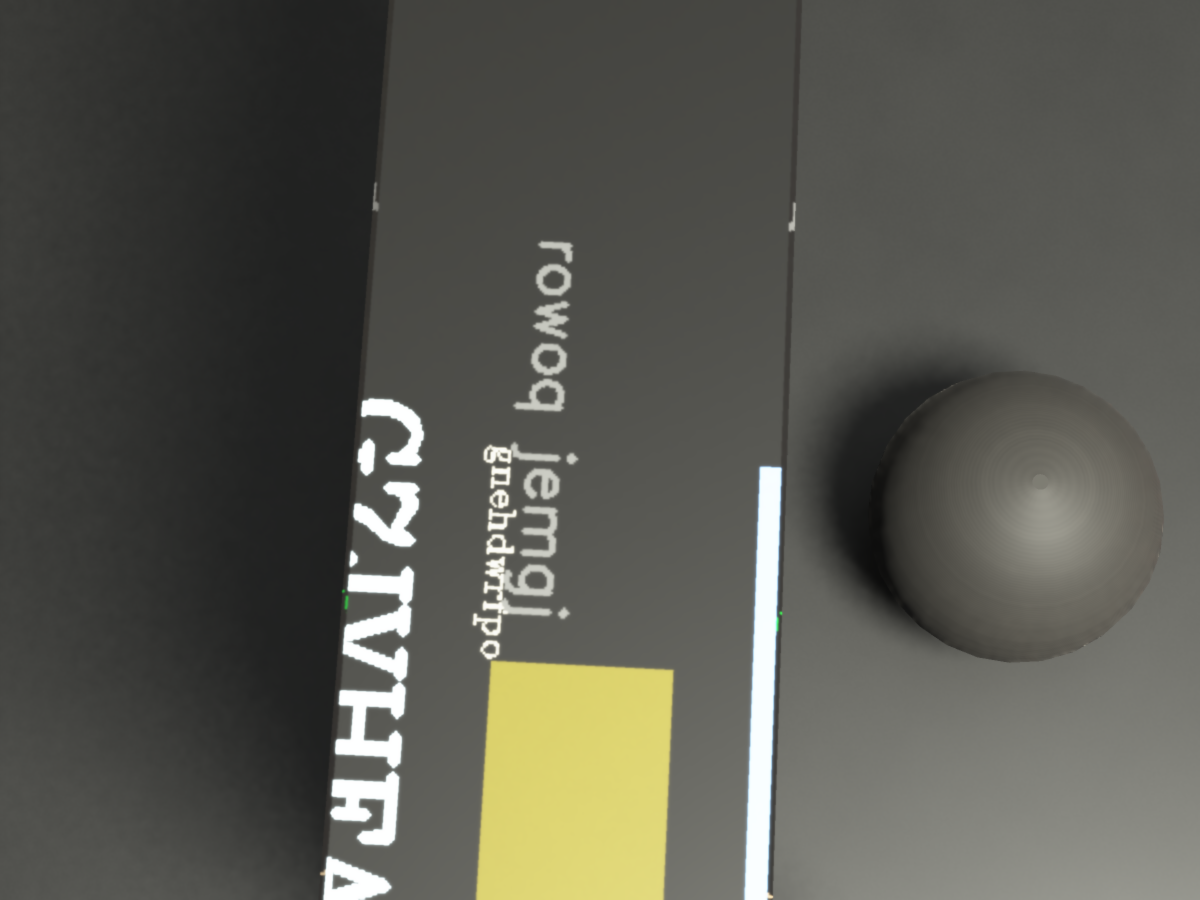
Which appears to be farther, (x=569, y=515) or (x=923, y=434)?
(x=923, y=434)

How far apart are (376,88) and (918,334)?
0.495 ft

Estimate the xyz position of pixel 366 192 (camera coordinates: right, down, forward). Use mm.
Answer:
(-59, -65, 613)

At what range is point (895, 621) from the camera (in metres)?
0.586

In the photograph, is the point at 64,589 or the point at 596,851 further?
the point at 64,589

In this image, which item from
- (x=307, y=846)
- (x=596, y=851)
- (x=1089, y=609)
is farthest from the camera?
(x=307, y=846)

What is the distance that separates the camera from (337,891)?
0.957ft

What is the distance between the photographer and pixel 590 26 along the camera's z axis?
31.9 cm

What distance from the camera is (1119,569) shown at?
53.3cm

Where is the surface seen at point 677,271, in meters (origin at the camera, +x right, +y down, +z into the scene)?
(0.010, -0.023, 0.311)

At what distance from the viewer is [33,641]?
585 mm

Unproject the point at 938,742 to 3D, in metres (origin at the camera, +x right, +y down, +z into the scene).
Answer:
(0.080, 0.069, 0.579)

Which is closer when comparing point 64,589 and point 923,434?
point 923,434

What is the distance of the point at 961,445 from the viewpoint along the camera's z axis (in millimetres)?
534

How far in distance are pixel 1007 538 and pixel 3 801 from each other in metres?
0.243

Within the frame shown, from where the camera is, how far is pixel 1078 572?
528 millimetres

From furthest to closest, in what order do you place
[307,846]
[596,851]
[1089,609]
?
1. [307,846]
2. [1089,609]
3. [596,851]

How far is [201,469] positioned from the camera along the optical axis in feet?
1.953

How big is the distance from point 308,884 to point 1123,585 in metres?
0.200

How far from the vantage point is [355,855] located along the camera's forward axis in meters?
0.293

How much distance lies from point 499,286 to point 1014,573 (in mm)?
245

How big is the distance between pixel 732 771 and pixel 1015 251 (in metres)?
0.338

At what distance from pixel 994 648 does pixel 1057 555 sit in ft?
0.099
